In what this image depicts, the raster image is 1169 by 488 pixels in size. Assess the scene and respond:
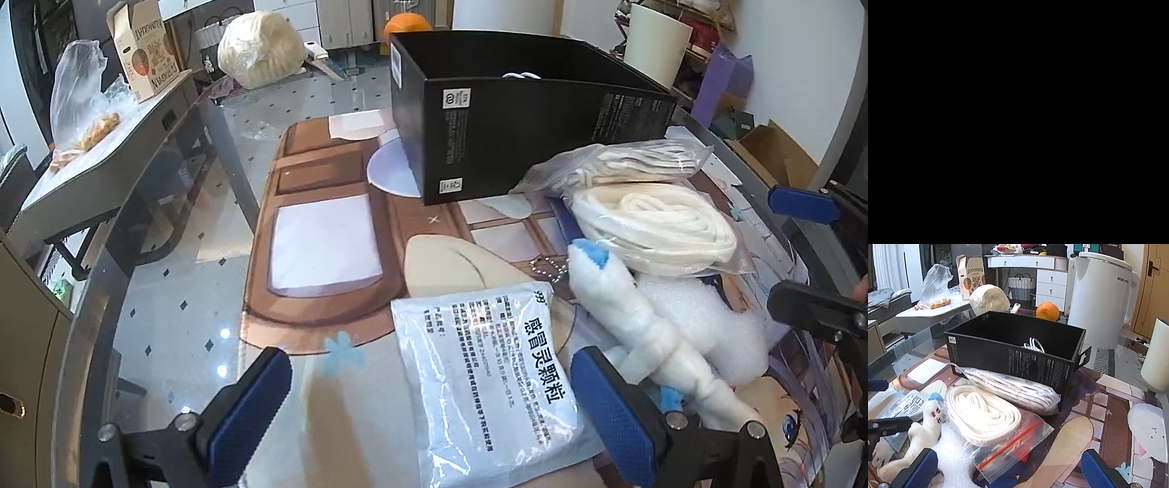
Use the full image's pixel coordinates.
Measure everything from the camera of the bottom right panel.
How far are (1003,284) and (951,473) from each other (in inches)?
99.57

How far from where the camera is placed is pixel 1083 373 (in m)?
0.286

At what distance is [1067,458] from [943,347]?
12.50 inches

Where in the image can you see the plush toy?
(921,430)

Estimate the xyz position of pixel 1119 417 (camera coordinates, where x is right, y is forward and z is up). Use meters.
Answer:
(0.140, 0.204, -0.064)

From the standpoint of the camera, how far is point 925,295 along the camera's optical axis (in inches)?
42.00

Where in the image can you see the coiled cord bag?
[989, 416]

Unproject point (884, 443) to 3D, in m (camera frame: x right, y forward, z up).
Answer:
(-0.166, 0.151, -0.085)

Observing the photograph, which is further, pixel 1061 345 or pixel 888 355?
pixel 888 355

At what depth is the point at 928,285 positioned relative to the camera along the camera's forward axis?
3.357 feet

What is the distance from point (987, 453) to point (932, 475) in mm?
46

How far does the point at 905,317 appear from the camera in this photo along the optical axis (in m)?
1.041

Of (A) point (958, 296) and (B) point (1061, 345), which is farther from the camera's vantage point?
(A) point (958, 296)

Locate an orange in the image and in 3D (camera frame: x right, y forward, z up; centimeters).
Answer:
(1048, 310), at (8.0, 45.5, 15.2)

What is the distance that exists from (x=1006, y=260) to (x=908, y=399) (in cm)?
210.9

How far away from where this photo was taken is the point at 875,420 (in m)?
0.124

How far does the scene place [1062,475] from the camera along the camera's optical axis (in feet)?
0.458

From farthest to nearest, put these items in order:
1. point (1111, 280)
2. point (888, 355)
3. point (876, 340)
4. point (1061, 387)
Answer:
point (876, 340) > point (888, 355) > point (1111, 280) > point (1061, 387)

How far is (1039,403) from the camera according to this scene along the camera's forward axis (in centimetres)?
15.9

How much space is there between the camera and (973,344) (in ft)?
0.708

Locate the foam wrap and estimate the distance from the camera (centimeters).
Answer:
(958, 475), 11.6 centimeters
